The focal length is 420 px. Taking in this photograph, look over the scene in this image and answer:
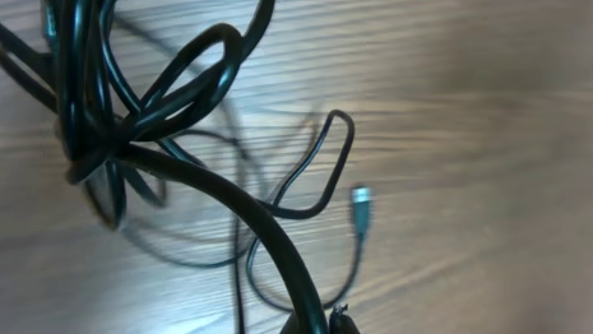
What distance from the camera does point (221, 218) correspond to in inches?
12.88

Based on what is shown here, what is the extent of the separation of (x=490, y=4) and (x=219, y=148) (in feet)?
0.900

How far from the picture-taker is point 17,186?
0.924 ft

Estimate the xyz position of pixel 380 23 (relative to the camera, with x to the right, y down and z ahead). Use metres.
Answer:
(0.069, -0.117, 0.341)

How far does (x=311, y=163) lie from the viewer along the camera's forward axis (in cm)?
34.3

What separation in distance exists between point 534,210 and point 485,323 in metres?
0.135

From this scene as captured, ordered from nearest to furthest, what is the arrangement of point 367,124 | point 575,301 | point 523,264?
point 367,124 < point 523,264 < point 575,301

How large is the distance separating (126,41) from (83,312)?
0.195 metres

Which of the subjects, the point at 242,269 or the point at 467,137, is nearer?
the point at 242,269

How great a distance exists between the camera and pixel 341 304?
373 millimetres

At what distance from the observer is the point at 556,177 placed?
432 millimetres

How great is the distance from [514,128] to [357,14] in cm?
20.1

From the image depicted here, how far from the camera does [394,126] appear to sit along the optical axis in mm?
361

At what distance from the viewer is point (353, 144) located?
13.83 inches

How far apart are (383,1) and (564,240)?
343mm

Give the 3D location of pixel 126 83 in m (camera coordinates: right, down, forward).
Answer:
(-0.110, -0.054, 0.281)

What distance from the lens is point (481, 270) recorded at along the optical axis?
16.58 inches

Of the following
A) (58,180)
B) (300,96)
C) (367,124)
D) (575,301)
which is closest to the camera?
(58,180)

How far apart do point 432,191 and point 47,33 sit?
0.322 metres

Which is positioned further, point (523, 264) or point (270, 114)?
point (523, 264)

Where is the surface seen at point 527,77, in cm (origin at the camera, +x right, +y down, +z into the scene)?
(22.8, -8.9, 39.7)

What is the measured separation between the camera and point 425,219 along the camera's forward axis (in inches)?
15.24

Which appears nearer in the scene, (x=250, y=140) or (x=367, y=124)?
(x=250, y=140)
